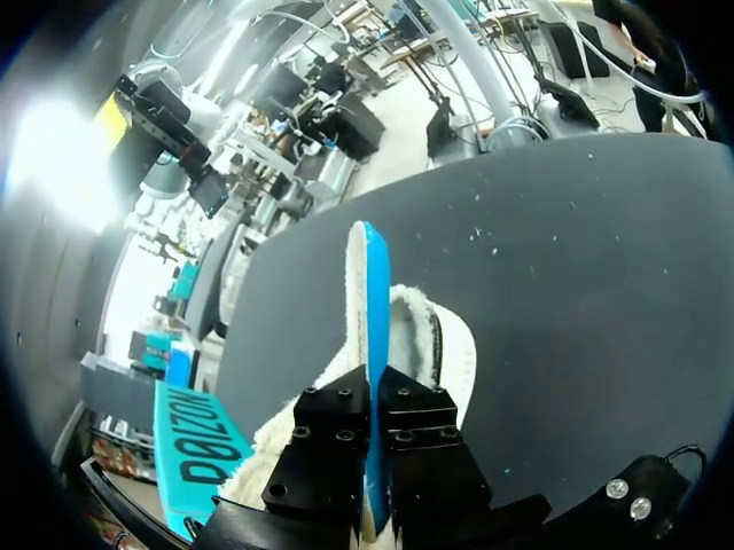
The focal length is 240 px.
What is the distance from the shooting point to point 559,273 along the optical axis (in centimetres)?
12.8

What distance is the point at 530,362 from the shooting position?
4.82 inches

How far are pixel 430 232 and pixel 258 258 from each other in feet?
1.488

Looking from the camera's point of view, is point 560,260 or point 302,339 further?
point 302,339

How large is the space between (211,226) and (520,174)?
4.683 meters

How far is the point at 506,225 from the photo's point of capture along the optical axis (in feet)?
0.551

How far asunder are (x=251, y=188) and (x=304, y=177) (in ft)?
7.216

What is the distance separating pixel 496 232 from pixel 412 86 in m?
3.128

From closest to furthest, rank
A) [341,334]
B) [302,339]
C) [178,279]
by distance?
[341,334] < [302,339] < [178,279]

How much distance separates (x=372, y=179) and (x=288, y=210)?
91.8 centimetres

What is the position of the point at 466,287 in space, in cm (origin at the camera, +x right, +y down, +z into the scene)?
(6.9, 0.4, 17.4)

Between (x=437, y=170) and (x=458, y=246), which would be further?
(x=437, y=170)

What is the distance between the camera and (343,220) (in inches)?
13.04

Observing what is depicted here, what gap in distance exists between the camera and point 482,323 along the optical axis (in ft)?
0.509

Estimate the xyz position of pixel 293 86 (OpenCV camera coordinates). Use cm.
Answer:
(-67.7, -163.4, 144.8)

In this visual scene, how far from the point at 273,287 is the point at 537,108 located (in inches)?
46.28

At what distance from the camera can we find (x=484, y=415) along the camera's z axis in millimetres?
127

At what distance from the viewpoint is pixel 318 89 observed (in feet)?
9.753

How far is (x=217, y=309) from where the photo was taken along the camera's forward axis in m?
0.971

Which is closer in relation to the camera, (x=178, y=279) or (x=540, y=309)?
(x=540, y=309)

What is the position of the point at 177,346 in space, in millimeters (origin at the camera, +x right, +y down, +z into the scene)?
(-1122, 369, 1006)

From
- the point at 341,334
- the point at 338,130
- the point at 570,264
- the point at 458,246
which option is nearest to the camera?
the point at 570,264

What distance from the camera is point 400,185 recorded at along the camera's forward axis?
0.278m
